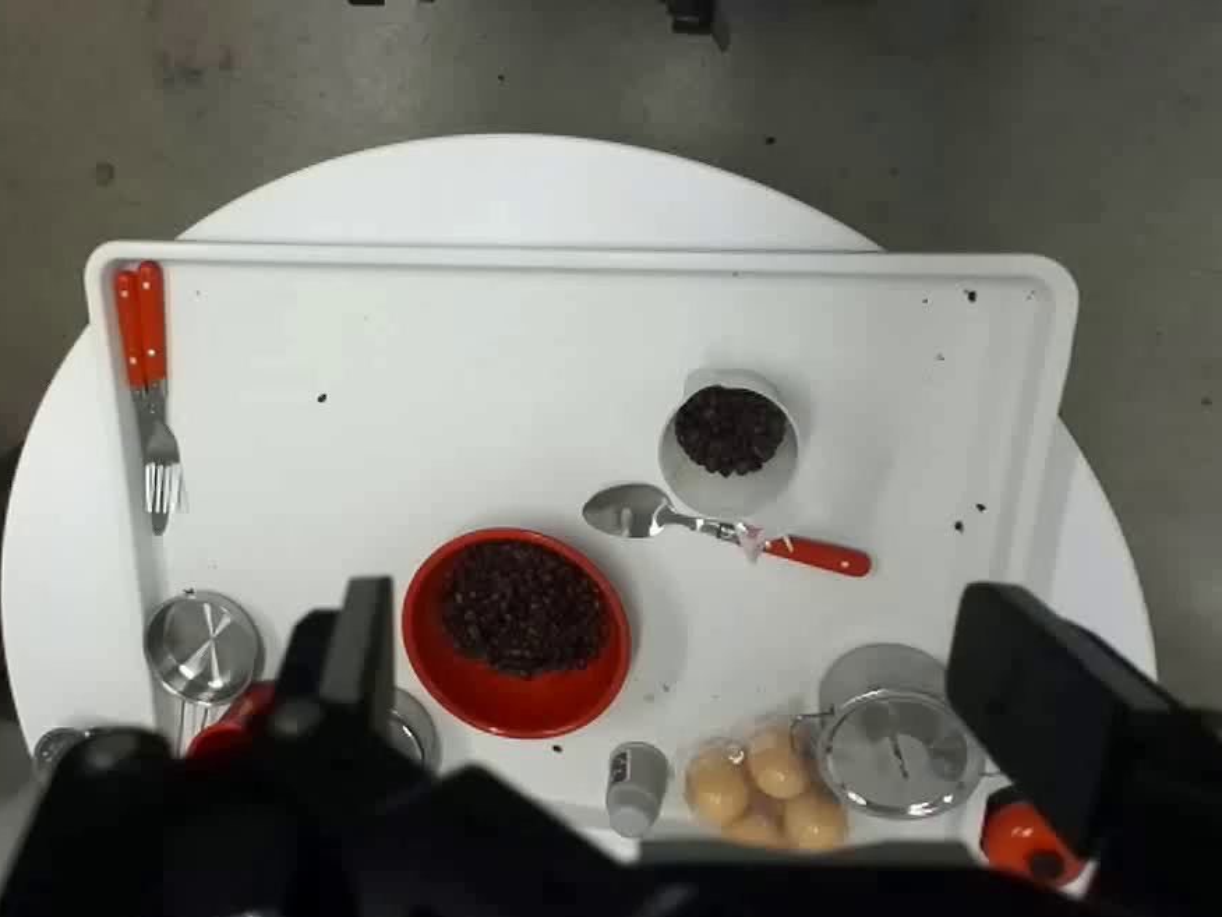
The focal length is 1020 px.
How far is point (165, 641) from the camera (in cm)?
88.1
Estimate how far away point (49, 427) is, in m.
0.854
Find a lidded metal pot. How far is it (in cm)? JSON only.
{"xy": [900, 755], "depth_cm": 66.5}
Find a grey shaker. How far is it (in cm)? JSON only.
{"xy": [638, 783], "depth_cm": 77.4}
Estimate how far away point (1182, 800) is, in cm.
9.8
